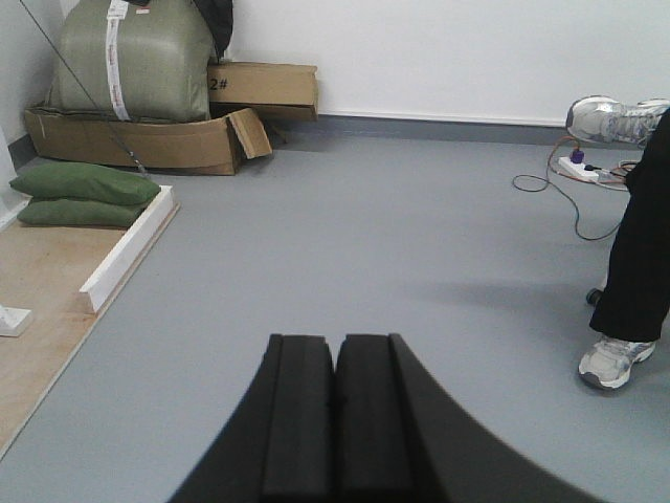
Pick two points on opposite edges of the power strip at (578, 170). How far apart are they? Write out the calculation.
Physical size ≈ 19.2 cm
Edge pixels: (558, 162), (598, 178)
Size in the image = √((598 - 558)² + (178 - 162)²) = 43 px
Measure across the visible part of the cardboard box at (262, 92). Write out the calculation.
Physical size ≈ 25.5 cm
Edge pixels: (262, 117), (264, 63)
Size in the image = √((264 - 262)² + (117 - 63)²) = 54 px
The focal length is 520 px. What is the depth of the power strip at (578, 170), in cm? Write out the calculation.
Distance = focal length × physical size / size in the image = 520 × 19.2 / 43 = 232.2 cm
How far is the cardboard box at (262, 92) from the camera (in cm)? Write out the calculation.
Distance = focal length × physical size / size in the image = 520 × 25.5 / 54 = 245.6 cm
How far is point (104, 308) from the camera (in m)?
1.534
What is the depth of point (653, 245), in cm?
122.5
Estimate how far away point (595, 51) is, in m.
2.420
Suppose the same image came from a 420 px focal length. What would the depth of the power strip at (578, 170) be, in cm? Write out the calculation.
Distance = focal length × physical size / size in the image = 420 × 19.2 / 43 = 187.5 cm
